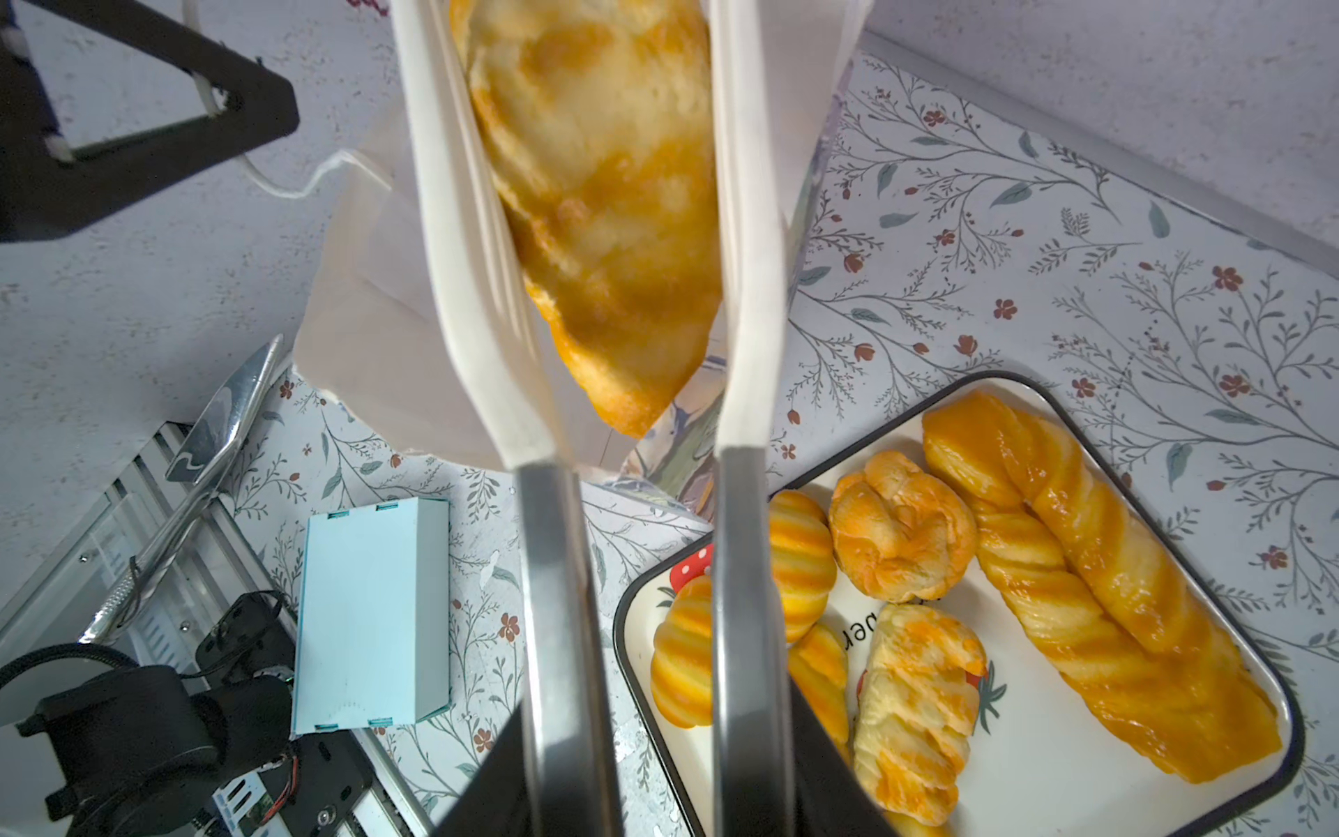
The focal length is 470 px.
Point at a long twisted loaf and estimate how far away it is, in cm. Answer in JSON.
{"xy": [1085, 577], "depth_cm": 28.9}
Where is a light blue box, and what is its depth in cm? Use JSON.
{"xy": [374, 612], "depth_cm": 35.6}
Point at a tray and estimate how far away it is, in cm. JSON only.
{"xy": [1053, 777], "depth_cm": 29.0}
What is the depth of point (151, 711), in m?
0.28
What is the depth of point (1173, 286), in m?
0.34
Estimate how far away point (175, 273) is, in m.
0.43
